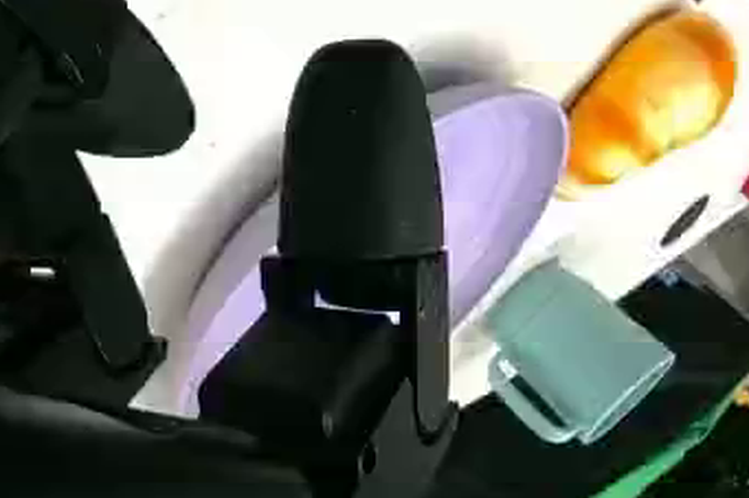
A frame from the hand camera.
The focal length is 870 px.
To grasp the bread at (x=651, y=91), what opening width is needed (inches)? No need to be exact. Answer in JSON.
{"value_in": 2}
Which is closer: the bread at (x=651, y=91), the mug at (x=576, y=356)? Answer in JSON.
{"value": "bread"}
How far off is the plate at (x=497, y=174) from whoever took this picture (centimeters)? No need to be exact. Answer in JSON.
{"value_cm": 38}
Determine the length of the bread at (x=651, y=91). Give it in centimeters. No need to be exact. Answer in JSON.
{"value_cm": 10}
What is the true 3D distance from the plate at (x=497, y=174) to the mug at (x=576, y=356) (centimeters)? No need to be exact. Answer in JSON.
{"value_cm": 18}
